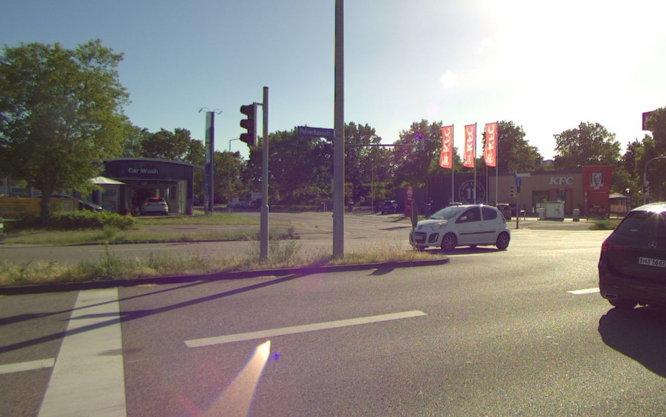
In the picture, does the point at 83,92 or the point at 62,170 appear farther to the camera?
the point at 62,170

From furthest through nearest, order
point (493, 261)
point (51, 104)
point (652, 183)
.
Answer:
point (652, 183)
point (51, 104)
point (493, 261)

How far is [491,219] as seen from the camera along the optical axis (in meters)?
15.2

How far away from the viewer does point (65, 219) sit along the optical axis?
23.4 m

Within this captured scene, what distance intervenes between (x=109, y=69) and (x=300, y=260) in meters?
19.4

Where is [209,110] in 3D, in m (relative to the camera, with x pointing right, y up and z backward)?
(-9.07, 7.01, -36.01)

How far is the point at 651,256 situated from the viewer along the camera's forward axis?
476cm

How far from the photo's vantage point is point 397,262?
10.3 metres

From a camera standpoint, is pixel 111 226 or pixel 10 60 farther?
pixel 10 60

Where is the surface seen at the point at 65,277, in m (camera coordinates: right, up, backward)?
(-4.13, -1.03, -7.83)

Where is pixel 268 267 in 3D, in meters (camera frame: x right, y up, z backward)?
(-1.18, -1.06, -9.04)

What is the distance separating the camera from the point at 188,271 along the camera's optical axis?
28.0 ft

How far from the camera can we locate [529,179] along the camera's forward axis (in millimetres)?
60424

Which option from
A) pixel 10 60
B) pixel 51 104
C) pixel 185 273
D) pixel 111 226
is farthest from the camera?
pixel 51 104

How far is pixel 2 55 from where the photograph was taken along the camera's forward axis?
21.5 metres

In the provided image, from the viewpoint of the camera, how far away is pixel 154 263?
336 inches

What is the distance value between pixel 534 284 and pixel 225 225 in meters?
21.1

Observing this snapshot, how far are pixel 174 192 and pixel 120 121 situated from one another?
20280mm

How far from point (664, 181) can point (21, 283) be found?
169 ft

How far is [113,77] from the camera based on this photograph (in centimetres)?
2434

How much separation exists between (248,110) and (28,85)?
16.4 metres

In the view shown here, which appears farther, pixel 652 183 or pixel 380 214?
pixel 380 214

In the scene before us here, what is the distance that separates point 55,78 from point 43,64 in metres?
1.83
